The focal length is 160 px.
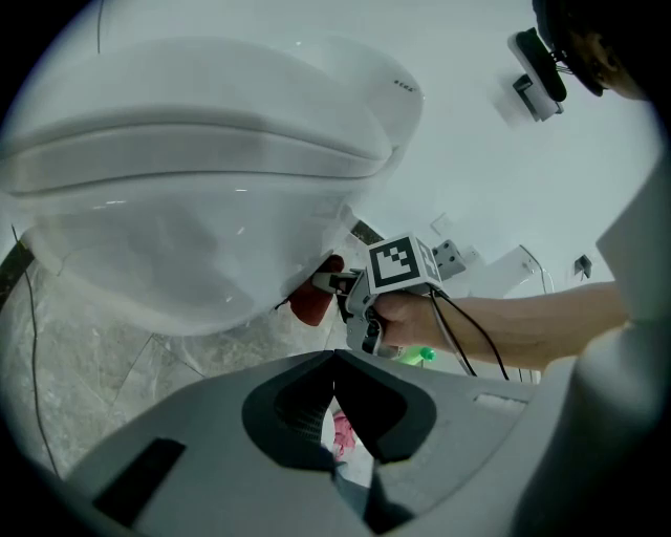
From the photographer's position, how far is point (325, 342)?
45.5 centimetres

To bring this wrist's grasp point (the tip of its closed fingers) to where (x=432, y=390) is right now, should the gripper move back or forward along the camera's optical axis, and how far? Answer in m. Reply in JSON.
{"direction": "back", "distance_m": 0.058}

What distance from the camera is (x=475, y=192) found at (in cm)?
51.4

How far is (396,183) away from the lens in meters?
0.608

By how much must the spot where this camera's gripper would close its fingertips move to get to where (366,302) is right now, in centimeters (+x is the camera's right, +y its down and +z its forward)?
(2.8, -1.4, 6.8)

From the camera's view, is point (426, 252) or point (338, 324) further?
point (338, 324)

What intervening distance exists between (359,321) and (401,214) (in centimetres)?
65.5

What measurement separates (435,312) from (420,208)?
649 mm

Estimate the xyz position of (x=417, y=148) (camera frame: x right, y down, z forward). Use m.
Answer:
(0.325, -0.473, 0.493)

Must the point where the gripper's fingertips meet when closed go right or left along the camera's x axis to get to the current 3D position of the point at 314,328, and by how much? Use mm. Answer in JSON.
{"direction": "left", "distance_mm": 71}

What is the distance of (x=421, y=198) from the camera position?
61.7 centimetres

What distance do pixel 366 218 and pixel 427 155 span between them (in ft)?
1.280

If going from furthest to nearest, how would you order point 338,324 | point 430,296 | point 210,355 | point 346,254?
point 346,254
point 338,324
point 210,355
point 430,296

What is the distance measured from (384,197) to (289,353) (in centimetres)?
70.7

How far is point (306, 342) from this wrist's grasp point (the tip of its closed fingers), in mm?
363

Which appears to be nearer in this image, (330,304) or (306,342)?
(306,342)

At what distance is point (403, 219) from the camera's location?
70.7cm

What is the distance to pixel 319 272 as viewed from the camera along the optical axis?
0.277 metres

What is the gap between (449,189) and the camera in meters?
0.550

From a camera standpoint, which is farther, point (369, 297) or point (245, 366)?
point (245, 366)

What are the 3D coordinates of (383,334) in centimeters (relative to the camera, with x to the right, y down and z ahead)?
(6.1, 8.4, 19.0)

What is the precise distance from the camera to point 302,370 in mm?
75

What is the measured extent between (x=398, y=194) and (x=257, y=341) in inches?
29.77

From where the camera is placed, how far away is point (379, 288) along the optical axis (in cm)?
17.0

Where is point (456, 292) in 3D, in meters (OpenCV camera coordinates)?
(0.770, 0.150, 0.857)

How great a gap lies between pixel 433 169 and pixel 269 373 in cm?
77.9

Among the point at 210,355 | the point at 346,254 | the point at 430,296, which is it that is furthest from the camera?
the point at 346,254
